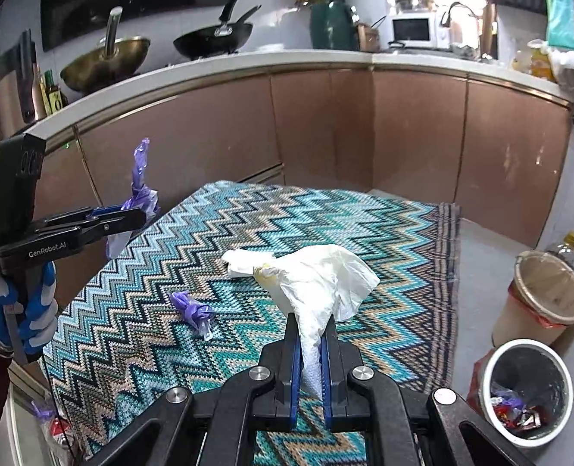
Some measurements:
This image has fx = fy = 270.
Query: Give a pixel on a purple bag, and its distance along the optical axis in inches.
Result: (140, 183), 8 inches
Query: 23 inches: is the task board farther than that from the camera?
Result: I don't see any task board in this image.
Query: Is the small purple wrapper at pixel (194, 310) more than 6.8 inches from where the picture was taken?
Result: Yes
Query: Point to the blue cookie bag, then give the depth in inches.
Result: I can't spot any blue cookie bag.
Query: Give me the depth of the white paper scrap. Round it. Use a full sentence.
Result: Judging by eye, the white paper scrap is 14 inches from the camera.
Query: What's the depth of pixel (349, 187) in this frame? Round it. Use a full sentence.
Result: The range from the camera to pixel (349, 187) is 48 inches.
